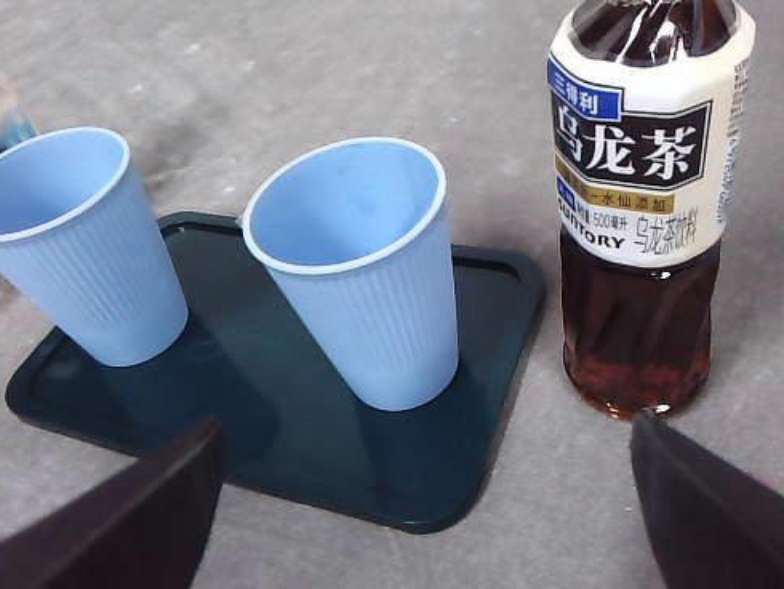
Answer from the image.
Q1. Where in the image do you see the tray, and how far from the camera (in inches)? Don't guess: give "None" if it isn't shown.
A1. <271, 429>, 13.3 in

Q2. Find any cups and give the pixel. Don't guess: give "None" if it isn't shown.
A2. <72, 245>

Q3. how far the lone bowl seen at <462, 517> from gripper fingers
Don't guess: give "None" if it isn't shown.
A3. None

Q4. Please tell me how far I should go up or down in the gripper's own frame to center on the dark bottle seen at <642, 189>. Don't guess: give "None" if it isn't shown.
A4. Target offset 0.6 in up.

